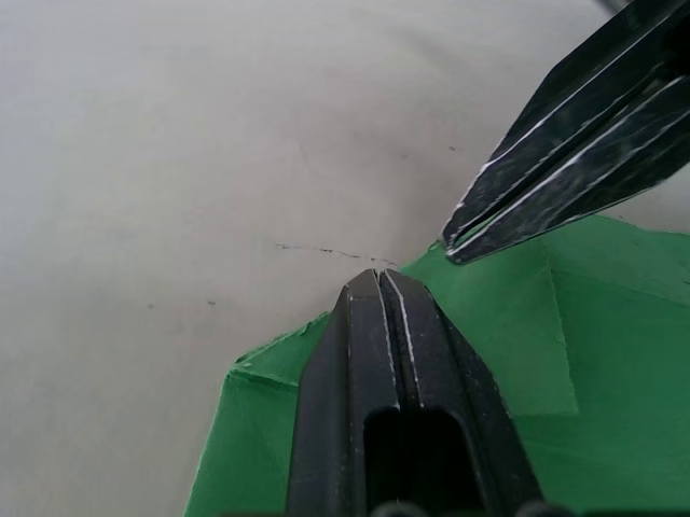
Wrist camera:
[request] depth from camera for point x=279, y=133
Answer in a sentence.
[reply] I'd estimate 129 mm.
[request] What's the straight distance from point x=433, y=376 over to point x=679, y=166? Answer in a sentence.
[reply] It's about 62 mm.
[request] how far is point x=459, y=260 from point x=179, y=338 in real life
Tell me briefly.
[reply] Straight line: 62 mm.
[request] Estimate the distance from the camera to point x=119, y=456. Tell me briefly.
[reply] 79 mm, roughly.
